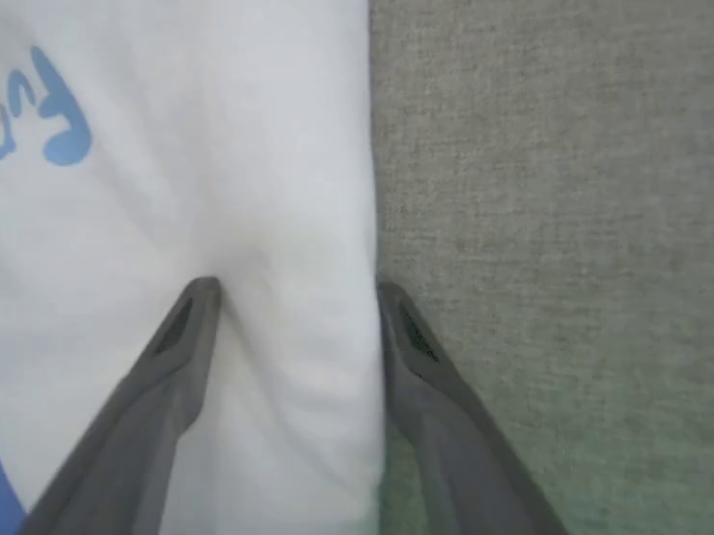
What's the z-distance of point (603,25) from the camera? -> Around 0.095 meters.
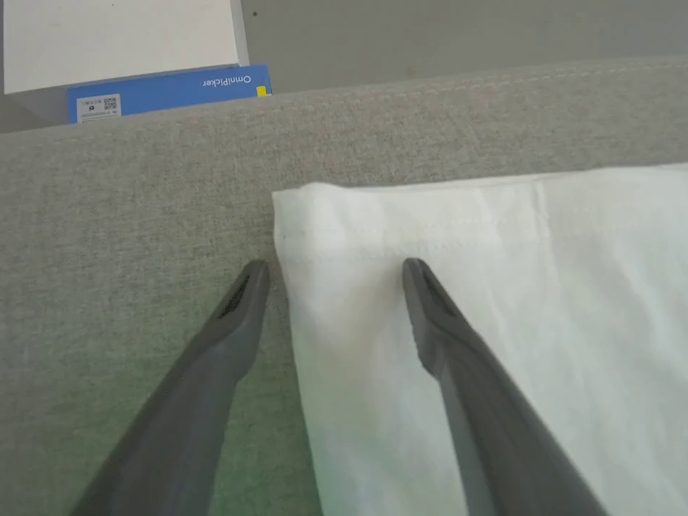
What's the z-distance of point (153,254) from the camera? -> Around 0.102 meters.
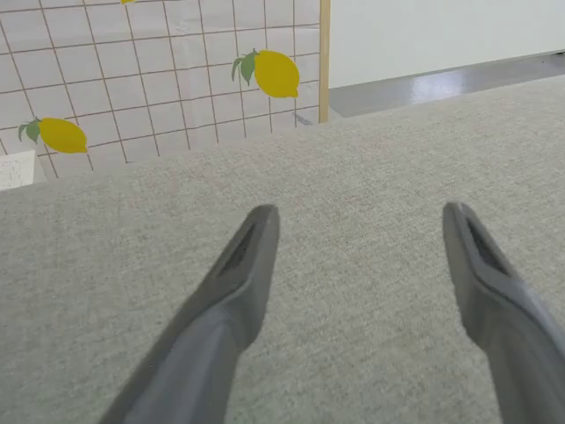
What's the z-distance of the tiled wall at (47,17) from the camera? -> Around 0.578 meters.
